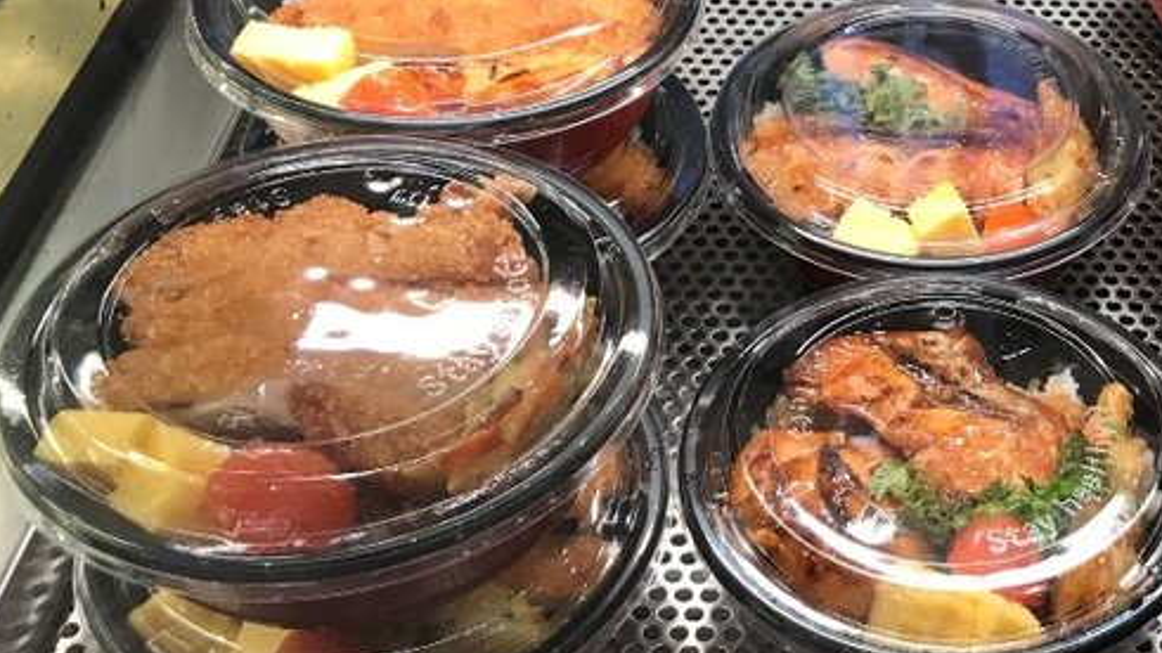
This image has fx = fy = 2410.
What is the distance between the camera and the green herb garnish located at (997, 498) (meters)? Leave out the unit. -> 0.669
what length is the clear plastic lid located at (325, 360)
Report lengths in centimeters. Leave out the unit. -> 17.5
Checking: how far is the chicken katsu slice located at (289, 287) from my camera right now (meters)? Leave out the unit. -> 0.649
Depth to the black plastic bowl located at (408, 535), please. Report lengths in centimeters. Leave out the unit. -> 59.8
